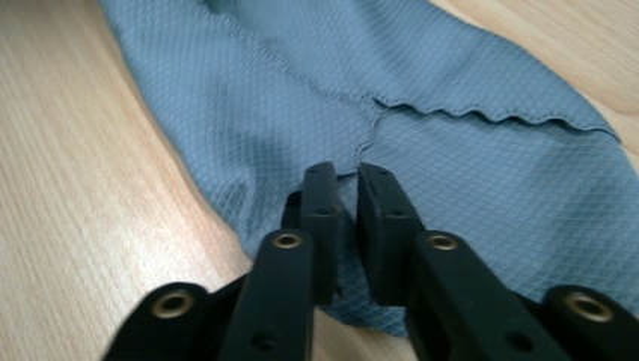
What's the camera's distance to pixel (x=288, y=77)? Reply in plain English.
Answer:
From the lens, pixel (x=288, y=77) is about 13.2 centimetres away.
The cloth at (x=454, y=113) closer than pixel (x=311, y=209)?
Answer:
no
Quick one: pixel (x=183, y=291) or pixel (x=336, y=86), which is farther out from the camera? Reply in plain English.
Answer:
Between pixel (x=183, y=291) and pixel (x=336, y=86), the one that lies farther from the camera is pixel (x=336, y=86).
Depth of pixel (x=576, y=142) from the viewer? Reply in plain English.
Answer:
In this image, the depth of pixel (x=576, y=142) is roughly 10.8 centimetres.
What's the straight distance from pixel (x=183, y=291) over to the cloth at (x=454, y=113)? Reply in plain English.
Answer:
Straight-line distance, pixel (x=183, y=291) to the cloth at (x=454, y=113): 10.5 centimetres.
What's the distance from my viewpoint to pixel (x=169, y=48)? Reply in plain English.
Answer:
The distance between the lens and pixel (x=169, y=48) is 12.6 centimetres.
